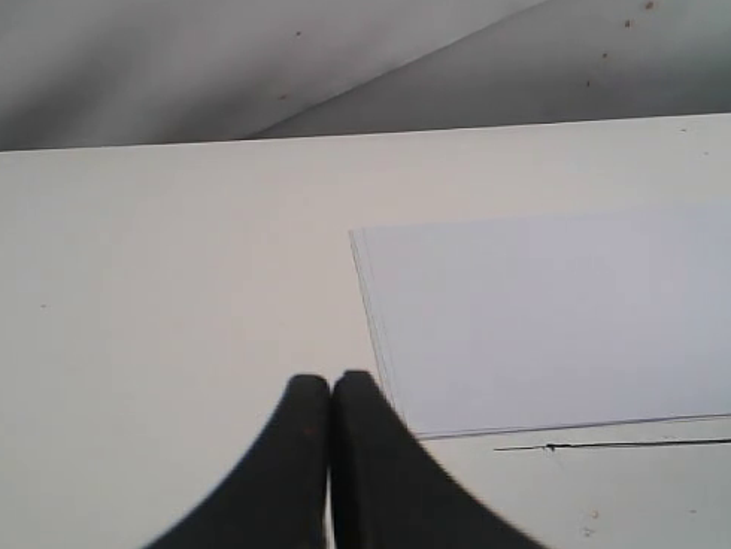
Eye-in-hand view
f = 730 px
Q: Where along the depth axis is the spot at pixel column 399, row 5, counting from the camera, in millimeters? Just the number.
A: 740
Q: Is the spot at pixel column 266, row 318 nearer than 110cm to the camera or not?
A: yes
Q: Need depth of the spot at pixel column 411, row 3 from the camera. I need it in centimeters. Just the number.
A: 74.1
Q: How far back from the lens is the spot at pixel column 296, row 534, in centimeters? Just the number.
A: 7.0
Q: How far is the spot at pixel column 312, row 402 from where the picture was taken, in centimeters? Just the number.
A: 10.4
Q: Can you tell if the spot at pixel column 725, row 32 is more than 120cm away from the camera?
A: no
